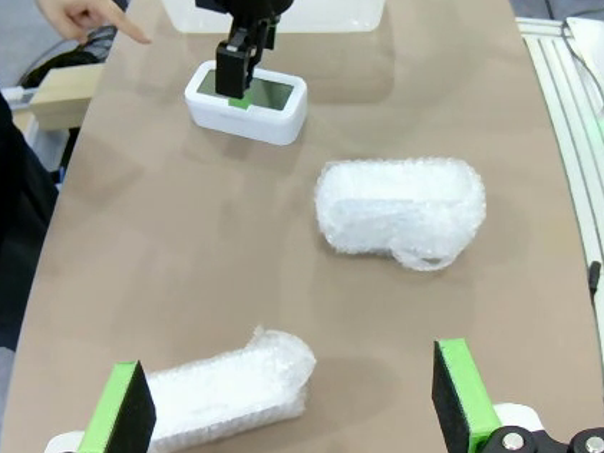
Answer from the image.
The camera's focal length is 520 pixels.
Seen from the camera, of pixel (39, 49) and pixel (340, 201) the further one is pixel (39, 49).
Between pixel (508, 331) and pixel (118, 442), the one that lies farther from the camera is pixel (508, 331).
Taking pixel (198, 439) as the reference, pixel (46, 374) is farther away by 7.5 cm.
